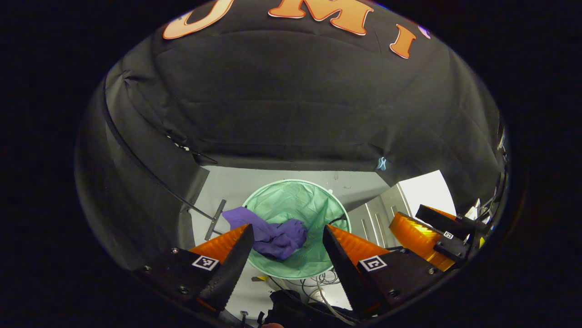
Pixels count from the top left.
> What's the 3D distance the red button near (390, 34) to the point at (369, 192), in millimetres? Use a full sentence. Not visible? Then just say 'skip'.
skip
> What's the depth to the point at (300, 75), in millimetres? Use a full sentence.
Seen from the camera, the point at (300, 75) lies at a depth of 421 mm.
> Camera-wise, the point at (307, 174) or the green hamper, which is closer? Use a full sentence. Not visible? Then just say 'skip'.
In this photo, of the point at (307, 174) and the green hamper, the one closer to the camera is the green hamper.
